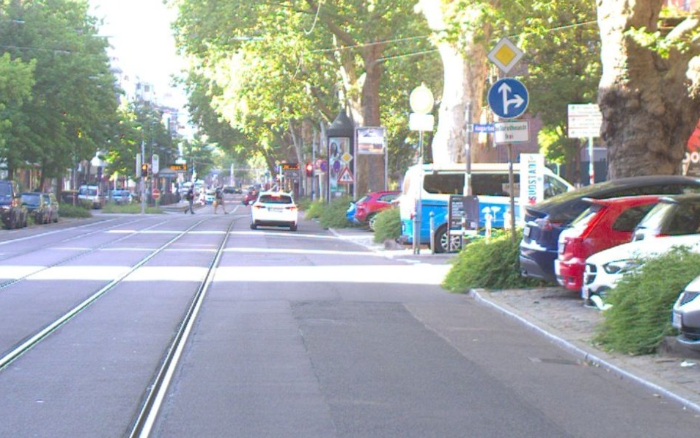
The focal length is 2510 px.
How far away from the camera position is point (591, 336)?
2659 cm

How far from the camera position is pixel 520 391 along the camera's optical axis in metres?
19.7

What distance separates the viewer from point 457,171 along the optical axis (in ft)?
189

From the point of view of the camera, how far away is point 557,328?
2837 centimetres

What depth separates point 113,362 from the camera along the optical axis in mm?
21731

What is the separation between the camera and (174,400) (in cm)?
1845

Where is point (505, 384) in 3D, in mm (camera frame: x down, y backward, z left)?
(1334, -20455, -1261)

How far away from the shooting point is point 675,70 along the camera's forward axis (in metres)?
37.0

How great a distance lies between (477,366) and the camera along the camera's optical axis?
22519 millimetres

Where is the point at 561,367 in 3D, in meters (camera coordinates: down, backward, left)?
(1.33, -22.81, -1.91)

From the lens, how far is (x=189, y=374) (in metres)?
20.9
